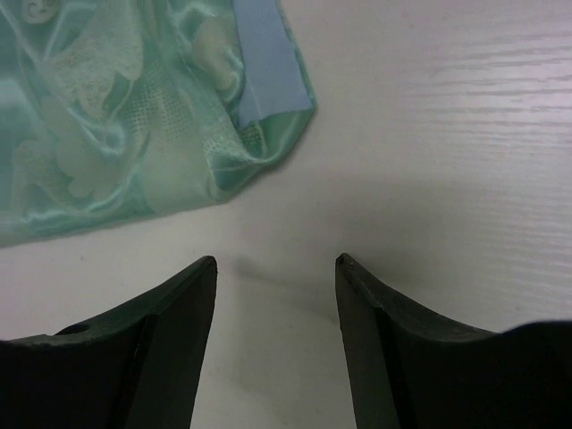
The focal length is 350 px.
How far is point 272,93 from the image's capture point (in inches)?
5.94

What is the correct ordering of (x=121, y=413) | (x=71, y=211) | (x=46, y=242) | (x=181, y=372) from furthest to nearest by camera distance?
(x=46, y=242) → (x=71, y=211) → (x=181, y=372) → (x=121, y=413)

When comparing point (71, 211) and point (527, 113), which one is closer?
point (527, 113)

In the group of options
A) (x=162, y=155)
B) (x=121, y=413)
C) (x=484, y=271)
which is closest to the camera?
(x=121, y=413)

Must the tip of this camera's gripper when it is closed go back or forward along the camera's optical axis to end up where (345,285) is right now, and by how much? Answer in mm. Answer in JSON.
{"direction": "back", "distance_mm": 25}

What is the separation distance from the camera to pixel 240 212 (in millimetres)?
165

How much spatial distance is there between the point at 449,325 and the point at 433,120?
0.258 feet

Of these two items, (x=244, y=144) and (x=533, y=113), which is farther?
(x=244, y=144)

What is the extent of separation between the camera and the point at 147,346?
7.7 centimetres

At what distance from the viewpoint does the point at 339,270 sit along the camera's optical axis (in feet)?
0.453

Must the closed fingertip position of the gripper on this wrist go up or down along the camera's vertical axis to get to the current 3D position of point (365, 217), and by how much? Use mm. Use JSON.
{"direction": "up", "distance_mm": 19}

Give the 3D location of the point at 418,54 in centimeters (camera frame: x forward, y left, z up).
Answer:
(12.4, -4.6, 5.8)

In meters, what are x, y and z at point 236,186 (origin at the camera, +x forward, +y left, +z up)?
(0.158, 0.023, 0.014)

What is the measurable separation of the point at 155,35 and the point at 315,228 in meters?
0.124

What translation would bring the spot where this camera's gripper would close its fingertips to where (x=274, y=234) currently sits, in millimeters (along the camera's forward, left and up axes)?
(10, 1, 11)

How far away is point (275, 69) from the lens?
0.488 ft

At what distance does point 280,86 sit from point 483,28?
7.6 cm

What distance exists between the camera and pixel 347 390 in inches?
5.97

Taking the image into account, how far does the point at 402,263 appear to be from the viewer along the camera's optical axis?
0.135m

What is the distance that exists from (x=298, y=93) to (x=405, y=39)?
1.74 inches

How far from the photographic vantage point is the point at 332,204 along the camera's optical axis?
145 mm

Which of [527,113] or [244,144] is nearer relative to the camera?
[527,113]

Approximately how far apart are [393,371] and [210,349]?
5.36 inches

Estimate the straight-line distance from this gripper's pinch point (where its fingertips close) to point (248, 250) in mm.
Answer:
22

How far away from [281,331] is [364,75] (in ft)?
0.378

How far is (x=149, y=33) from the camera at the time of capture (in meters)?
0.176

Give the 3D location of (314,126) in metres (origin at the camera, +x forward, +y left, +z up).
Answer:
(0.145, -0.011, 0.037)
